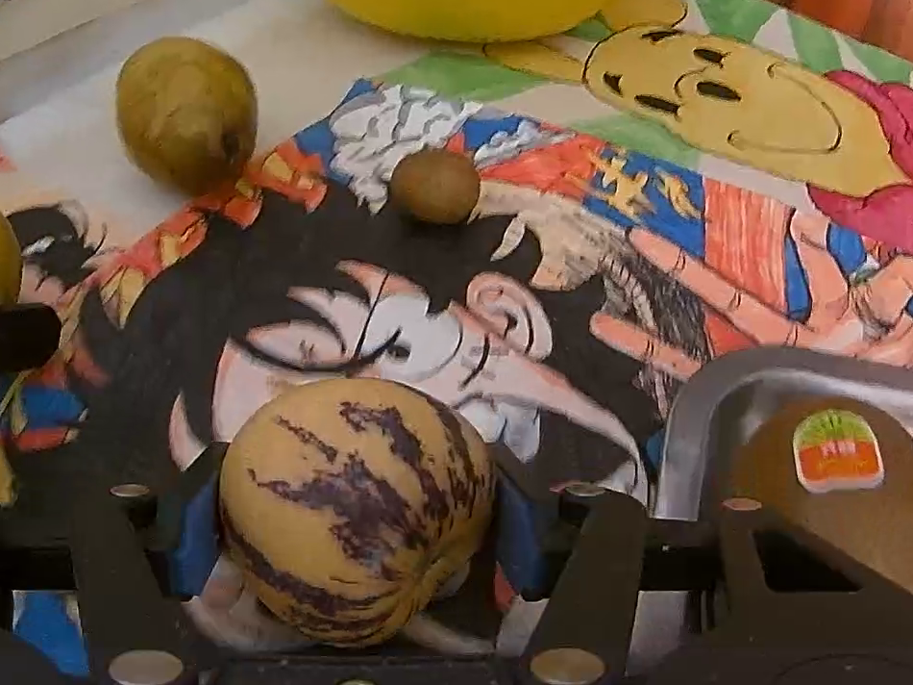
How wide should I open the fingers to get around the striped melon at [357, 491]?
I'd put it at 4.0cm.
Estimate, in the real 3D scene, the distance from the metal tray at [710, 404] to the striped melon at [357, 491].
They're about 11.0cm apart.
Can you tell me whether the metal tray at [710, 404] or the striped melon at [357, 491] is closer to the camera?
It looks like the striped melon is nearer.
